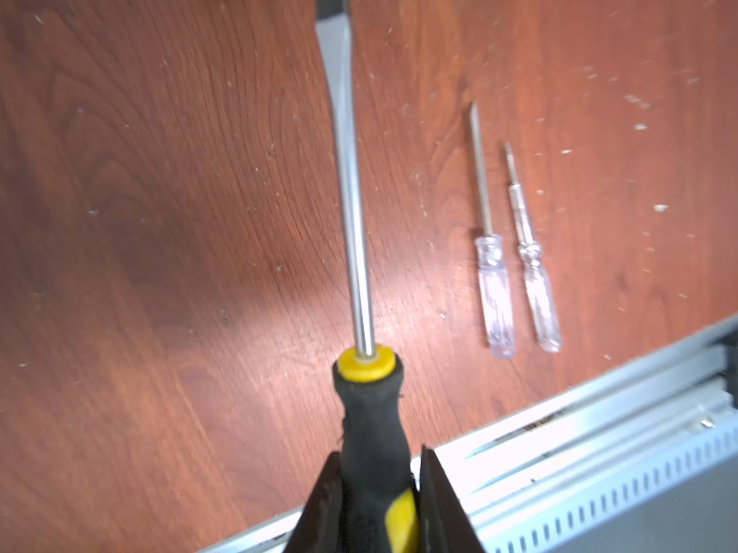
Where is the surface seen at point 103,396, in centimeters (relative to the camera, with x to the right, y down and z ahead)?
(-14.1, 6.0, 17.2)

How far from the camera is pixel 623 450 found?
24.1 cm

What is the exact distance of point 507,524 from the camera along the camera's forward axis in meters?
0.236

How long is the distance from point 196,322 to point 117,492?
0.106m

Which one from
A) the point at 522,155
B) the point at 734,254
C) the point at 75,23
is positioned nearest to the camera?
the point at 75,23

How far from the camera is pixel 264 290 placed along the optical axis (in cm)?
17.5

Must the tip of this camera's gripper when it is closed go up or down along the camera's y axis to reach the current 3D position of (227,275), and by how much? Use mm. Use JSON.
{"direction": "up", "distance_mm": 52}

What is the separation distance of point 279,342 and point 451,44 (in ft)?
0.591

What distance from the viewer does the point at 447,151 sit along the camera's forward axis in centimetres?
17.5

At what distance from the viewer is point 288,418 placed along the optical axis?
192 millimetres

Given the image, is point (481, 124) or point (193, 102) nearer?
point (193, 102)

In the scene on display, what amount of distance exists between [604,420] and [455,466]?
0.127 metres

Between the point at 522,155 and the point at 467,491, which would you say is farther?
the point at 467,491

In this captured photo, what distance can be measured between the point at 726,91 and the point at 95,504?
46.3 centimetres

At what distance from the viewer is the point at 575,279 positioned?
0.206 meters

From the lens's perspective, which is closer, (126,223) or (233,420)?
(126,223)

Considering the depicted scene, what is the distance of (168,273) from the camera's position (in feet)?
0.544

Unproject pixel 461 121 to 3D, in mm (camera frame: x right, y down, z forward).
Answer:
(53, -82, 173)

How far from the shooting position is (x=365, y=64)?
161 millimetres

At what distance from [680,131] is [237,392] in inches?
12.76

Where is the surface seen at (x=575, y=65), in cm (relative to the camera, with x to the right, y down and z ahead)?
(12.2, -11.6, 17.8)

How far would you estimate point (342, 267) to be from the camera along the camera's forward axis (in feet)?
0.587

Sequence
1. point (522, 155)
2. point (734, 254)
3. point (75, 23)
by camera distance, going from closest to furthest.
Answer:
point (75, 23)
point (522, 155)
point (734, 254)

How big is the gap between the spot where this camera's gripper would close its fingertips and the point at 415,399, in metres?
0.115

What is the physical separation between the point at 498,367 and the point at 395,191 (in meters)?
0.133

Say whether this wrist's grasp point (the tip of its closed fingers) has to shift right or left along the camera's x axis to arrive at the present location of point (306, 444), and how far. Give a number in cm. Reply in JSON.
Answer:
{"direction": "left", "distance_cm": 4.5}

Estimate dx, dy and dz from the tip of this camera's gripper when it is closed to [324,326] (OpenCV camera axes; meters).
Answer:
(-0.031, -0.024, 0.090)
